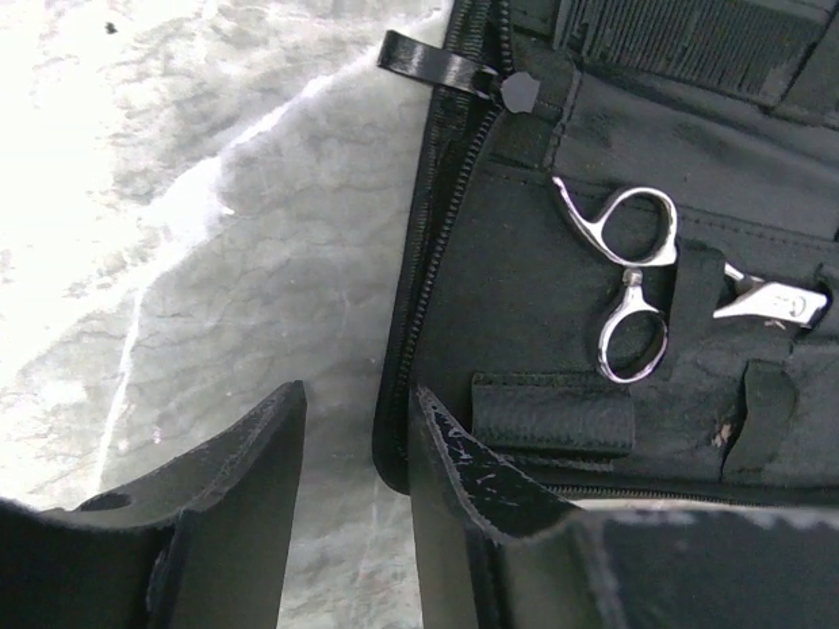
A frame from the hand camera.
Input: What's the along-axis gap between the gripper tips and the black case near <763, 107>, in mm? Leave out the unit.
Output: 73
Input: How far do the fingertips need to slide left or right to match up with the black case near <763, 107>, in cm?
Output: right by 12
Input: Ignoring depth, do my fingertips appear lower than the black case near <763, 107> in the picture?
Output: yes
